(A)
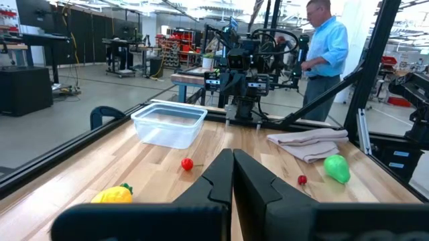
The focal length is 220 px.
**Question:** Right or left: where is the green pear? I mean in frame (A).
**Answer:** right

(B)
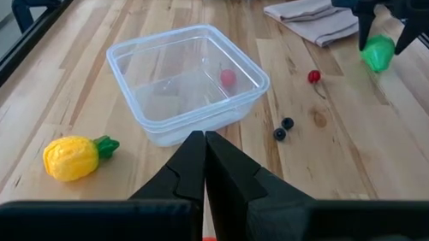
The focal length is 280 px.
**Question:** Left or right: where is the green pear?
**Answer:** right

